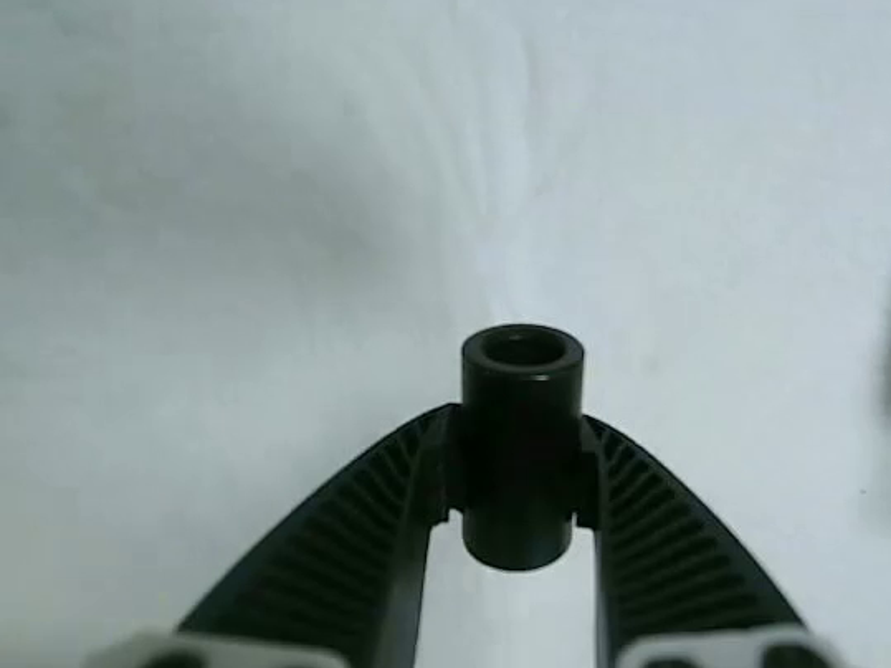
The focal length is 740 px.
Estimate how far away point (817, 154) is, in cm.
18.1
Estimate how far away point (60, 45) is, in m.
0.17
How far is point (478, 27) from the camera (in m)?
0.17
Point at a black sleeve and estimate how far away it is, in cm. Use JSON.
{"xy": [521, 468], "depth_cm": 12.7}
